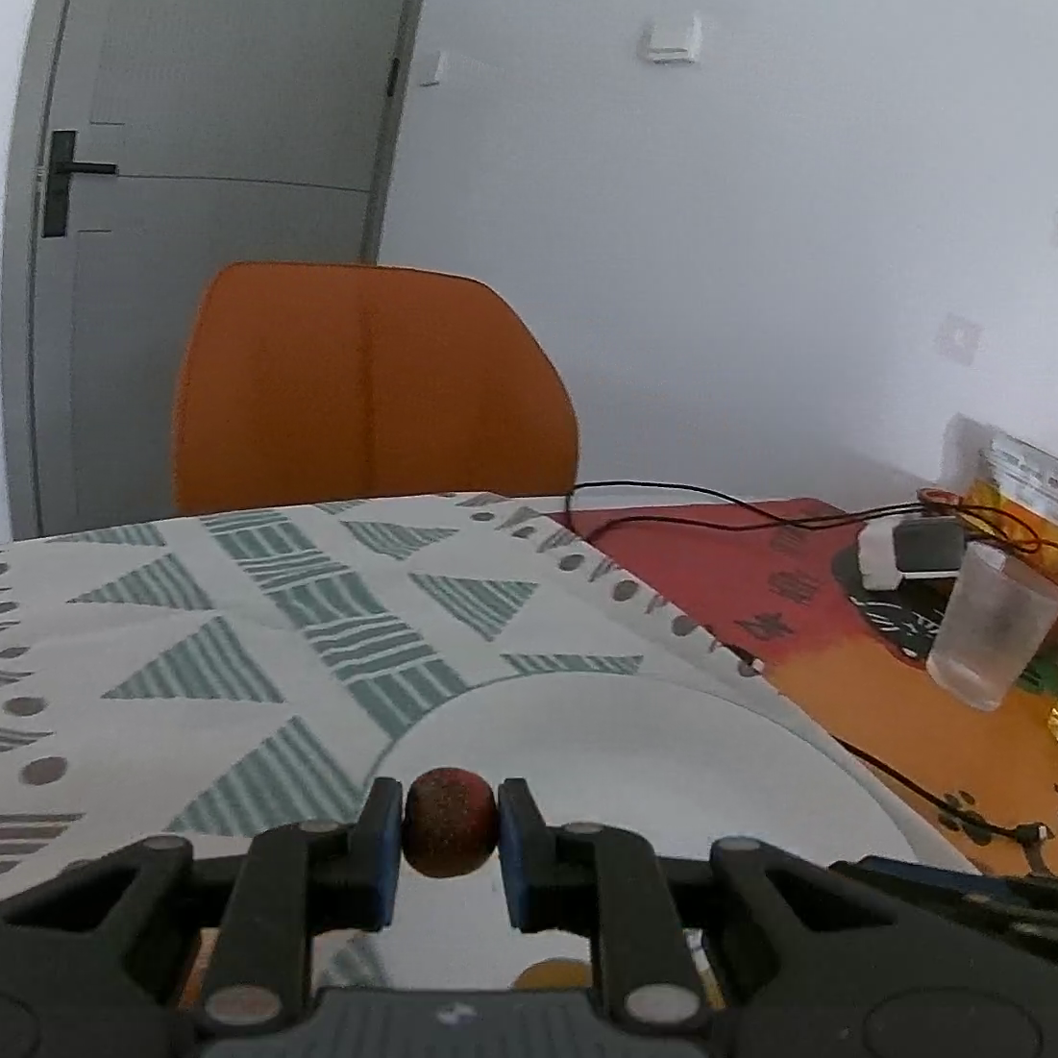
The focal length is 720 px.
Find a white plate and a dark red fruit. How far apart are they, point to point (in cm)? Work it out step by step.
White plate: at (682, 767), depth ≈ 28.5 cm
Dark red fruit: at (448, 819), depth ≈ 13.0 cm
Gap across the image ≈ 9.9 cm
Depth gap = 28.5 − 13.0 = 15.5 cm
Total distance = √(gap across the image² + depth gap²) = √(9.9² + 15.5²) = 18.4 cm
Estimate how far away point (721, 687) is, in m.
0.362
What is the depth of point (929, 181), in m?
0.581
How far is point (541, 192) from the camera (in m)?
1.123
